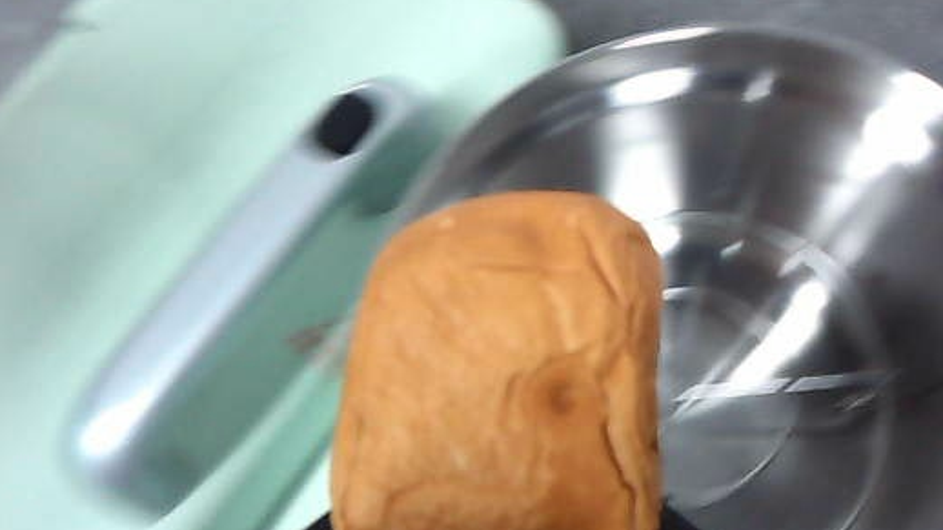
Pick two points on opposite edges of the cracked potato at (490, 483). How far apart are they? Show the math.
True size ≈ 4.2 cm
Edge pixels: (330, 482), (659, 485)
Size in the image = √((659 − 330)² + (485 − 482)²) = 329 px
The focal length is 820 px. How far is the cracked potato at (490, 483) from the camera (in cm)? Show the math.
Depth = focal length × true size ÷ size in the image = 820 × 4.2 ÷ 329 = 10.5 cm
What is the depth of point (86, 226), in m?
0.265
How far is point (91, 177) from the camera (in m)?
0.272
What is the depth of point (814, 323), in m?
0.227
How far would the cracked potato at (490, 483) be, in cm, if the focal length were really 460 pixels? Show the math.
Depth = focal length × true size ÷ size in the image = 460 × 4.2 ÷ 329 = 5.9 cm
